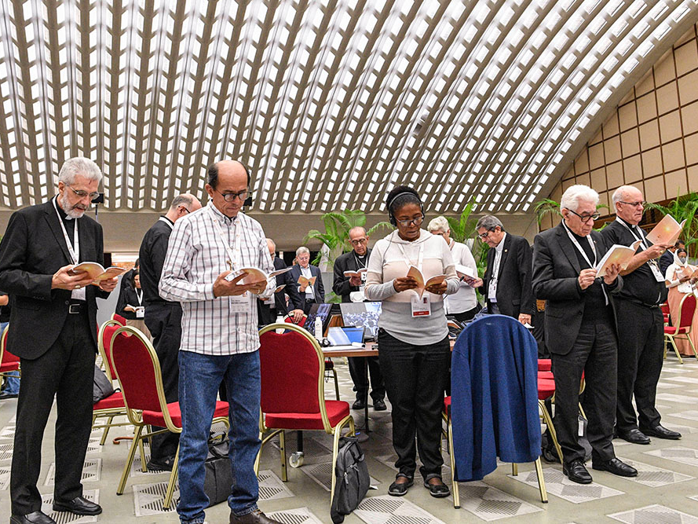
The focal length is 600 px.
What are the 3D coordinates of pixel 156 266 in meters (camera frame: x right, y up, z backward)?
(-1.18, -0.03, -3.68)

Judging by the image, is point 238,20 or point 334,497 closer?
point 334,497

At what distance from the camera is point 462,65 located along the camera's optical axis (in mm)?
20789

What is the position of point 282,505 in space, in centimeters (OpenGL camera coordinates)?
(-34, -123, -304)

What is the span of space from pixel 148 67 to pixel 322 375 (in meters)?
17.9

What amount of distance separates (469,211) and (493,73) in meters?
10.6

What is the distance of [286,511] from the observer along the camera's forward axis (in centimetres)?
296

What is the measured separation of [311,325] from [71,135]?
63.7ft

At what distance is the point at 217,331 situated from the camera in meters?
2.49

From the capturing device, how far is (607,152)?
23317 millimetres

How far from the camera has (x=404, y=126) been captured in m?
23.2

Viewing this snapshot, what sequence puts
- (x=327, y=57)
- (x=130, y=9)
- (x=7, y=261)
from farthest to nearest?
(x=327, y=57) > (x=130, y=9) > (x=7, y=261)

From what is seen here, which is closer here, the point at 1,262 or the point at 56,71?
the point at 1,262

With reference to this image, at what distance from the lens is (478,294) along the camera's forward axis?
8.74 m

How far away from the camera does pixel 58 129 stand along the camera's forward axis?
20.2 meters

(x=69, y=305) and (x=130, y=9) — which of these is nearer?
(x=69, y=305)

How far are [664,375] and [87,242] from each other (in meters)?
6.35

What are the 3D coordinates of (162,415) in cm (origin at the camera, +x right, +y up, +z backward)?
(-95, -78, -306)

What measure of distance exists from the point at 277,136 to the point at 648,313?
66.7 feet

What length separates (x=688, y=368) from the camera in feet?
24.3

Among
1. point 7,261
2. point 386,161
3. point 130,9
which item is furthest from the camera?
point 386,161

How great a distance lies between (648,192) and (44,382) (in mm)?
21698

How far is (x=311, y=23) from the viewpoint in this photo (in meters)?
18.4
